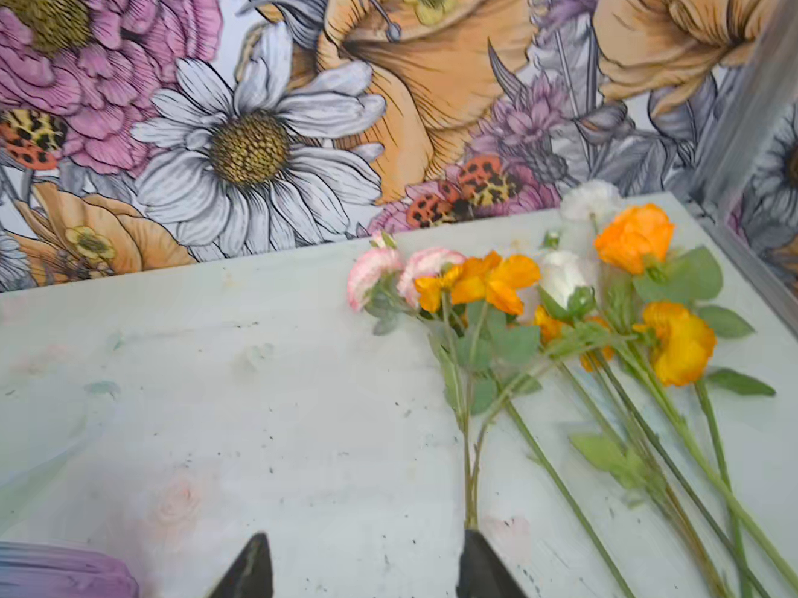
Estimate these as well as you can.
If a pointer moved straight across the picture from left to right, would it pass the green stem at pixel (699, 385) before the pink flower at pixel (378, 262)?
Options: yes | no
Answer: no
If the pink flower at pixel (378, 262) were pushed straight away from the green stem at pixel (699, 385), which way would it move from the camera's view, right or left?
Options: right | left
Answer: left
